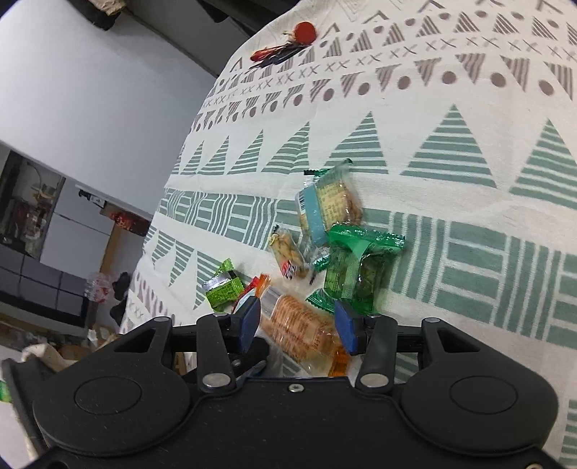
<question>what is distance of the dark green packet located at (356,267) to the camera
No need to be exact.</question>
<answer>162 mm</answer>
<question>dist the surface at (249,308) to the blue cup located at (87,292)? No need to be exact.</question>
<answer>not visible</answer>
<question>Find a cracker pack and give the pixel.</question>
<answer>(299,328)</answer>
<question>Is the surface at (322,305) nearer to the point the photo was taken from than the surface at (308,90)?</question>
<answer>yes</answer>
